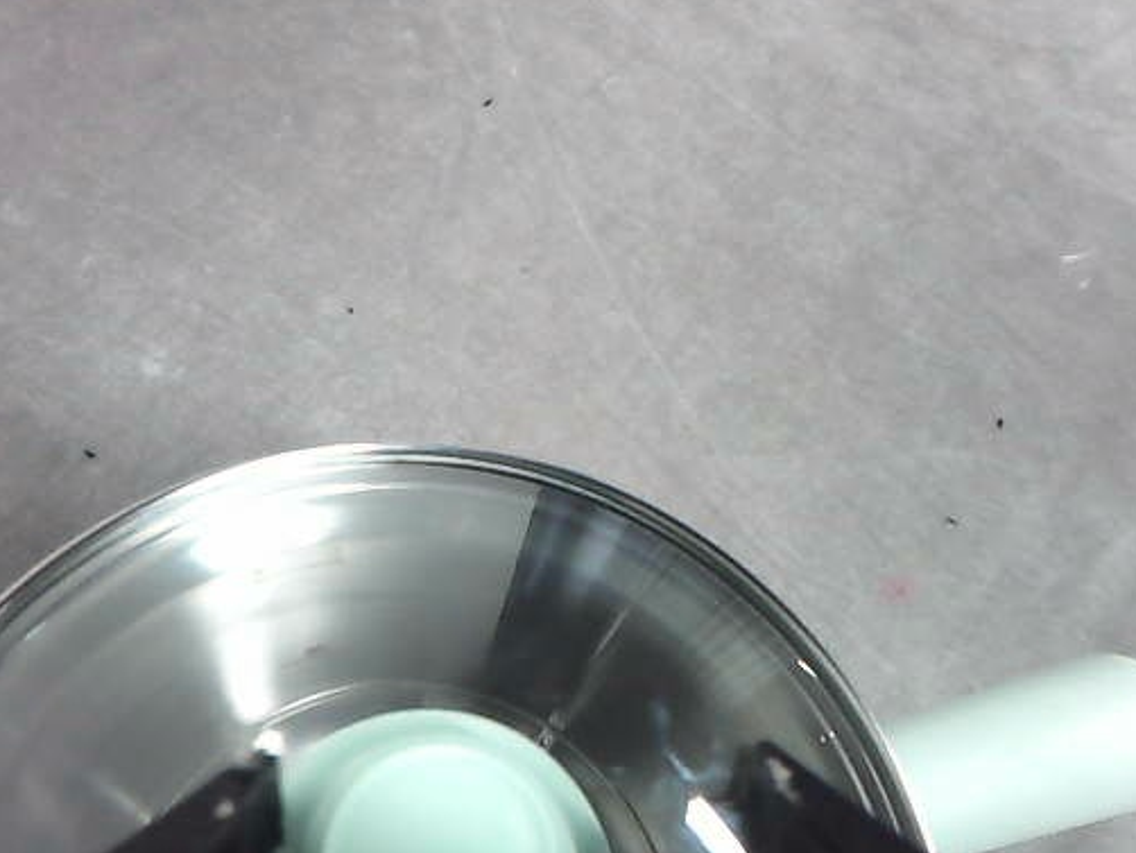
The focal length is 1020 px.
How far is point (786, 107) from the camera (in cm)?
45.9
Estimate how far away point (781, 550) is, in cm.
35.3
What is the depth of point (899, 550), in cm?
35.9
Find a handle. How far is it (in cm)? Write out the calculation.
Location: (1046, 754)
Edges: (1026, 677), (1069, 829)
Apparent size = √((1069 - 1026)² + (829 - 677)²) = 158 px
Real size ≈ 3.1 cm
Distance from the camera = focal length × real size / apparent size = 1020 × 3.1 / 158 = 20.0 cm
